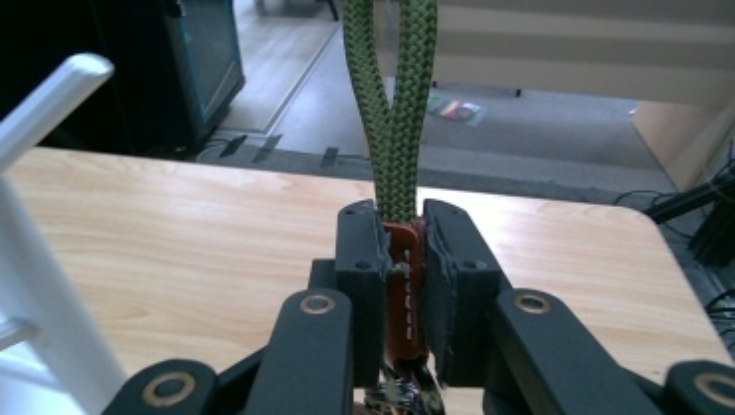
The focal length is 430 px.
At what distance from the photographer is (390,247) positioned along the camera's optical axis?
93 millimetres

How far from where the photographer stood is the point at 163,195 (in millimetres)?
407

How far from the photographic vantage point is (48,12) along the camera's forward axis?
114.1 cm

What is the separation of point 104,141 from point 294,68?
47.07 inches

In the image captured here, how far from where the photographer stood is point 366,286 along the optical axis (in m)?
0.076

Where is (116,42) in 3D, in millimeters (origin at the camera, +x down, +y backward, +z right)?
(-476, -1239, -725)

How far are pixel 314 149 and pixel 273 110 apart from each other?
15.33 inches

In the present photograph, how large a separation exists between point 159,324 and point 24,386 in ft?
0.254

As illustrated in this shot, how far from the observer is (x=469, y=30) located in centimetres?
133.6

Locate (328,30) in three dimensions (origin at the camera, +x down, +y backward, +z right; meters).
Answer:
(-1.157, -2.836, -0.254)

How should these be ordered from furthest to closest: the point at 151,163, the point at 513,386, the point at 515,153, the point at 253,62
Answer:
the point at 253,62
the point at 515,153
the point at 151,163
the point at 513,386

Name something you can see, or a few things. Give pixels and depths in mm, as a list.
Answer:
- white peg stand (6, 245): 118 mm
- orange tag (402, 304): 93 mm

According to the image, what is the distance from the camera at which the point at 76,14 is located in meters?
1.164

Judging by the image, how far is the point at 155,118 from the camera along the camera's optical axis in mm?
1404

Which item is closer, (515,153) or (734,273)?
(734,273)

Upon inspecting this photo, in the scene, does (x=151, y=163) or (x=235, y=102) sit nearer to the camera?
(x=151, y=163)

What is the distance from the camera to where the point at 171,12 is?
1.255m

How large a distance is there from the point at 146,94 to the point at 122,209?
1129 millimetres
